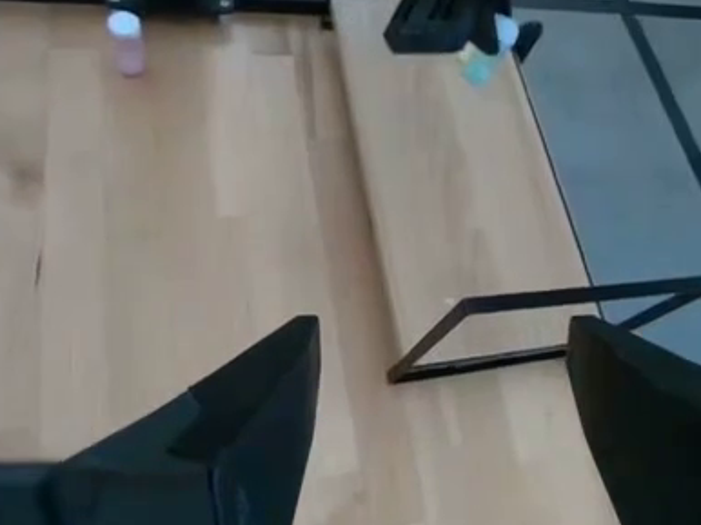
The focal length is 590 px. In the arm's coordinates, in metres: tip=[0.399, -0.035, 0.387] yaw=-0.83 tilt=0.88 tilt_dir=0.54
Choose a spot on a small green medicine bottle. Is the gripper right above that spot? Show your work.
Small green medicine bottle: at (482, 64)
Where the gripper would land: (272, 504)
Error right in the picture ≈ 0.135 m
Error up in the picture ≈ 0.342 m
Picture right, in the arm's axes = (cos(yaw), sin(yaw)) = (cos(-0.83), sin(-0.83)) = (0.675, -0.738)
Picture up, in the arm's axes = (-sin(yaw), cos(yaw)) = (0.738, 0.675)
Move = error right × picture right + error up × picture up = 0.135 × (0.675, -0.738) + 0.342 × (0.738, 0.675) = (0.344, 0.131) m
Goal = tip + move = (0.399, -0.035) + (0.344, 0.131) = (0.743, 0.096) m
Length of the move = √(0.344² + 0.131²) = 0.368 m
Lined up (within 0.02 m)? 0.368 ≥ 0.02, so no
